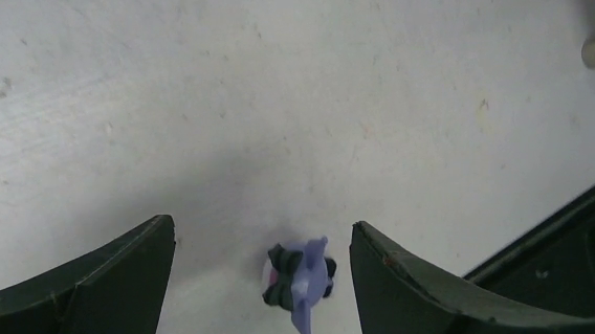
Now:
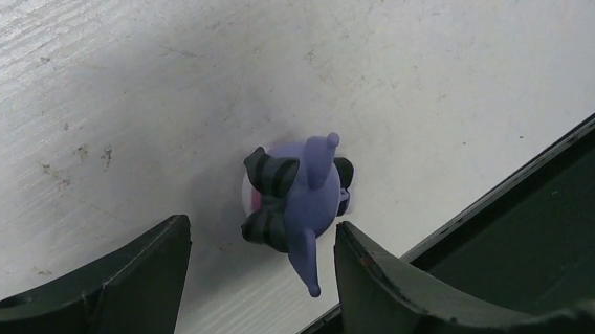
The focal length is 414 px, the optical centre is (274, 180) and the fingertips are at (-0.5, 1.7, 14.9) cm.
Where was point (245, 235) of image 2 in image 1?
[265, 300]
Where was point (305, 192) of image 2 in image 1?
[306, 272]
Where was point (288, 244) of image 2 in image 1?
[293, 306]
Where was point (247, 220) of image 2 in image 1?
[266, 290]
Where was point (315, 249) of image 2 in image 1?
[310, 314]
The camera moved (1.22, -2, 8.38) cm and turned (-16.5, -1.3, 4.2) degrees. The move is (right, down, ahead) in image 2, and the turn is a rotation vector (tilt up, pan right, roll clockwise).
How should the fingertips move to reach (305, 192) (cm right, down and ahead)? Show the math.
Same point in image 1: (306, 272)
Lens distortion: small
Without the rotation = (306, 272) rotated by (16.5, 1.3, -4.2) degrees = (317, 149)
Shift in y = 149 - 192 = -43 px
Pixels from centre = 149 - 180 = -31 px
Depth = (focal length * move down - pixels from centre * move ahead) / shift = (414 * (-2) - (-31) * 8.38) / (-43) = (-828 - (-259.78)) / (-43) = -568.22 / (-43) = 13.2 cm
Right of the camera = (x - centre x) * depth / focal length = (305 - 274) * 13.2 / 414 = 1.0 cm
Down from the camera = (y - centre y) * depth / focal length = (192 - 180) * 13.2 / 414 = 0.4 cm
From the fingertips = (right, down, depth) - fingertips = (1.0, 0.4, 13.2) - (-0.5, 1.7, 14.9) = (1.5, -1.3, -1.7) cm
Between the fingers? no
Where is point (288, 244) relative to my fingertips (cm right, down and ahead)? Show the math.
Same point in image 1: (293, 306)
Lens distortion: small
Without the rotation = (293, 306) rotated by (16.5, 1.3, -4.2) degrees = (306, 181)
Shift in y = 181 - 244 = -63 px
Pixels from centre = 181 - 180 = 1 px
Depth = (focal length * move down - pixels from centre * move ahead) / shift = (414 * (-2) - 1 * 8.38) / (-63) = (-828 - 8.38) / (-63) = -836.38 / (-63) = 13.3 cm
Right of the camera = (x - centre x) * depth / focal length = (288 - 274) * 13.3 / 414 = 0.4 cm
Down from the camera = (y - centre y) * depth / focal length = (244 - 180) * 13.3 / 414 = 2.1 cm
From the fingertips = (right, down, depth) - fingertips = (0.4, 2.1, 13.3) - (-0.5, 1.7, 14.9) = (0.9, 0.4, -1.6) cm
Between the fingers? maybe
